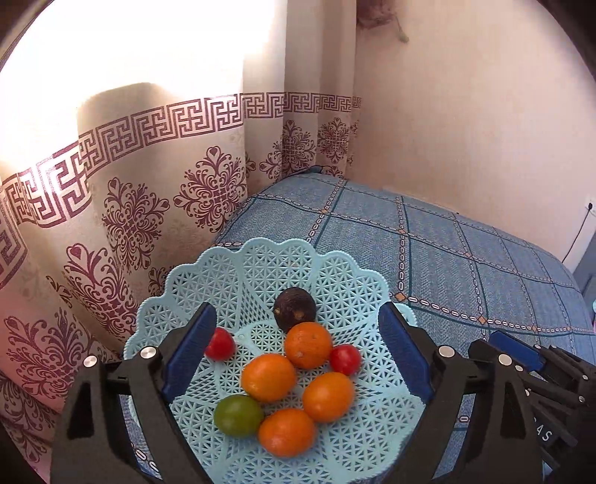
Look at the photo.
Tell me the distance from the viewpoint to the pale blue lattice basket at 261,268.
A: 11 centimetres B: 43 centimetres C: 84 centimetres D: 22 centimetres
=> D
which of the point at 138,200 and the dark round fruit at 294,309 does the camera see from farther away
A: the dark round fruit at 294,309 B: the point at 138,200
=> B
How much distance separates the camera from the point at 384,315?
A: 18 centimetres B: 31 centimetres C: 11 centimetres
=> C
